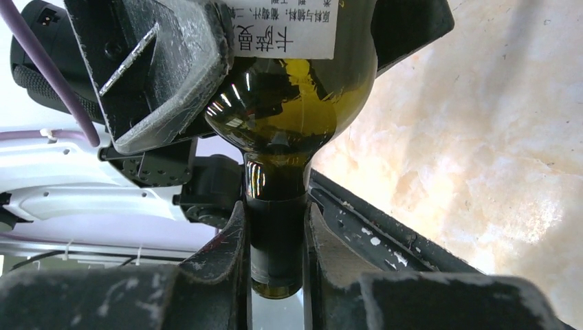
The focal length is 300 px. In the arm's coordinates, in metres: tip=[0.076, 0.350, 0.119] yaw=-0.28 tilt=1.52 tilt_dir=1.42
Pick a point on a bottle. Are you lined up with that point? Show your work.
Bottle: pixel (286, 103)
Where the gripper would land if it went straight down: (450, 234)
Offset right in the picture ≈ 0.065 m (as if seen from straight overhead; perspective puts the point's pixel left of the landing spot)
Offset up in the picture ≈ 0.005 m
Picture right, in the arm's axes = (cos(yaw), sin(yaw)) = (cos(-0.28), sin(-0.28)) = (0.961, -0.276)
Picture up, in the arm's axes = (-sin(yaw), cos(yaw)) = (0.276, 0.961)
Move = offset right × picture right + offset up × picture up = 0.065 × (0.961, -0.276) + 0.005 × (0.276, 0.961) = (0.064, -0.013) m
Target = tip + move = (0.076, 0.350) + (0.064, -0.013) = (0.140, 0.337) m
Distance to move = √(0.064² + (-0.013)²) = 0.065 m
Lined up (within 0.02 m)? 0.065 ≥ 0.02, so no
